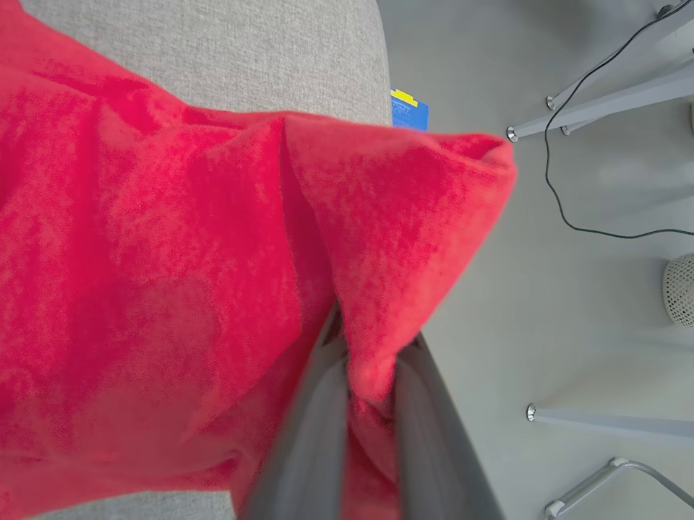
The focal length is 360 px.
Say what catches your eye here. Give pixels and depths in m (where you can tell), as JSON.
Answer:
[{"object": "pale floor", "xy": [582, 324], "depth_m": 1.022}, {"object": "black cable", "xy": [639, 235]}]

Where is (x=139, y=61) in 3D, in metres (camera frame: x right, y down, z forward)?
(-0.096, -0.092, 0.163)

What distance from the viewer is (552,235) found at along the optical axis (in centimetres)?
97.4

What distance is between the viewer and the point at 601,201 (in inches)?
43.88

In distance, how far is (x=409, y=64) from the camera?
0.859 m

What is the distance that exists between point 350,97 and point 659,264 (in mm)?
1456

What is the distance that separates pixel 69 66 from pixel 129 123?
26 millimetres

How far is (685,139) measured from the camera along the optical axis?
132.8 cm

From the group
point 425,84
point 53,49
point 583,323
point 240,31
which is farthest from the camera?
point 583,323

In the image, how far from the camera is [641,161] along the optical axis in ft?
3.982

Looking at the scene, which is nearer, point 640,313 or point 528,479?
point 528,479

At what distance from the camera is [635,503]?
3.285 feet

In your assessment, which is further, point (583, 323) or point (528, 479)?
point (583, 323)

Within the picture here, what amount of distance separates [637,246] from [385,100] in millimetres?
1309

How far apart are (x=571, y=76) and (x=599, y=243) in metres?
0.553

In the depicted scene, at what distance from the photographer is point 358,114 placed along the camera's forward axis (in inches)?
9.23

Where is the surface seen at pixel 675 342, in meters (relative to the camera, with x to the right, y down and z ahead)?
(1.142, 0.289, 1.172)

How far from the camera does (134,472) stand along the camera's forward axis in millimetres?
123
